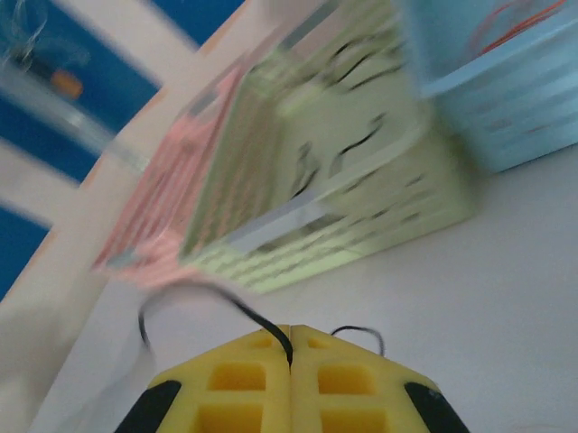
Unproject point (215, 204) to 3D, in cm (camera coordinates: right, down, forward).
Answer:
(-6.6, -1.1, 32.5)

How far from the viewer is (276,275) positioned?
0.941 feet

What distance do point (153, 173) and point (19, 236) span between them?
0.351 meters

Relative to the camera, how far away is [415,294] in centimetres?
21.1

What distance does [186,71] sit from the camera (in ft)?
2.062

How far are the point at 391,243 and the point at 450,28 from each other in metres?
0.222

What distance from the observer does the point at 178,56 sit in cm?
60.5

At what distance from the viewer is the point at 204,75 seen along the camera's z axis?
2.057 feet

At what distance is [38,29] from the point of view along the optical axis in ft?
2.055

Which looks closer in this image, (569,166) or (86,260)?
(569,166)

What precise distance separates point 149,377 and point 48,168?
0.597 metres

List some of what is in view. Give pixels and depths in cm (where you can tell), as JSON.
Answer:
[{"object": "green basket", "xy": [361, 180], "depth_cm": 18.2}, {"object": "black cable", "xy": [262, 320]}]

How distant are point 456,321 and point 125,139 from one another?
837 mm

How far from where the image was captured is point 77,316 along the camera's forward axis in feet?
2.397

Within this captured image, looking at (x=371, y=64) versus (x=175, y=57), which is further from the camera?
(x=175, y=57)

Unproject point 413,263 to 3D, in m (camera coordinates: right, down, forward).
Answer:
(0.079, 0.030, 0.223)

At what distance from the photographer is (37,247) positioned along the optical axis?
71.1cm

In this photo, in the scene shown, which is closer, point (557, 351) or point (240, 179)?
point (557, 351)
